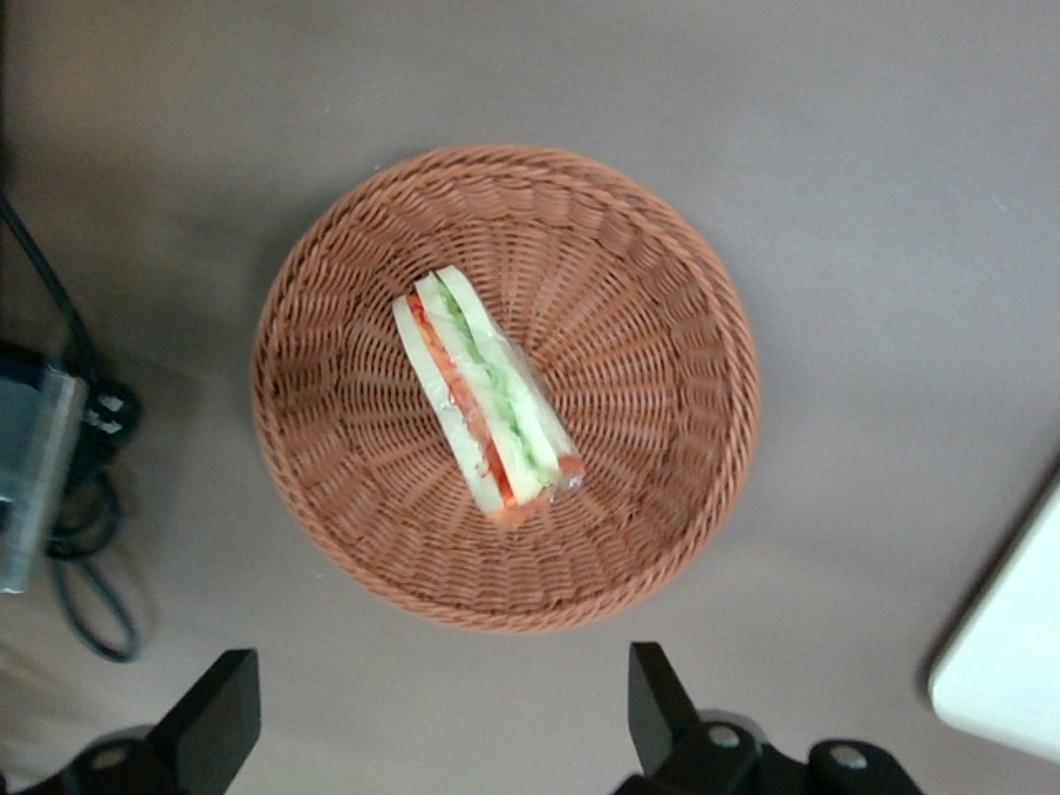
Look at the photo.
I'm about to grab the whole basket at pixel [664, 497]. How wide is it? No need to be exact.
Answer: 0.29 m
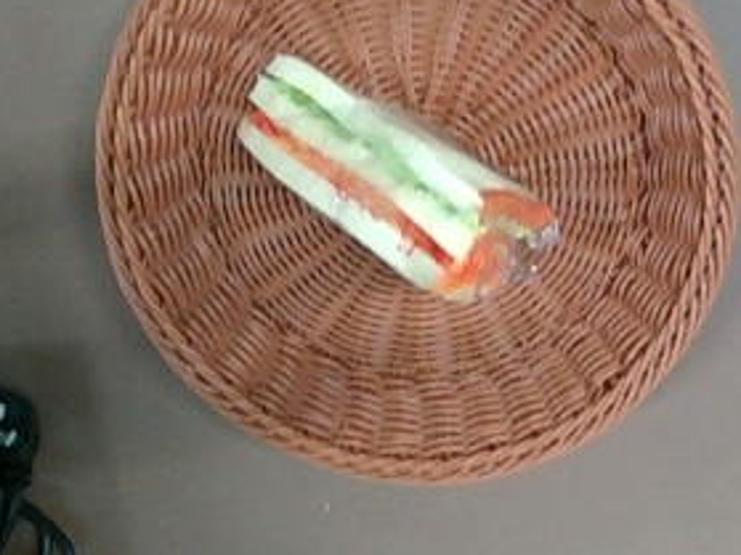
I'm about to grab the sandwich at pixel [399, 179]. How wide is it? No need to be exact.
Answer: 0.05 m
